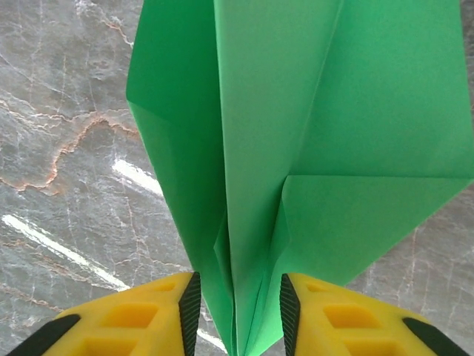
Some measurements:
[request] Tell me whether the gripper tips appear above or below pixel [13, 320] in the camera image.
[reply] above
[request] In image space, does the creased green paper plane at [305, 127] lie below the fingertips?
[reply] no
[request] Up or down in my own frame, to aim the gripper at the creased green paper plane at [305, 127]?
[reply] up
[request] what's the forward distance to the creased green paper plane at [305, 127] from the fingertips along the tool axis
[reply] 17 mm
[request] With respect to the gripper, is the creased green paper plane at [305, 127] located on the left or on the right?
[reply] right
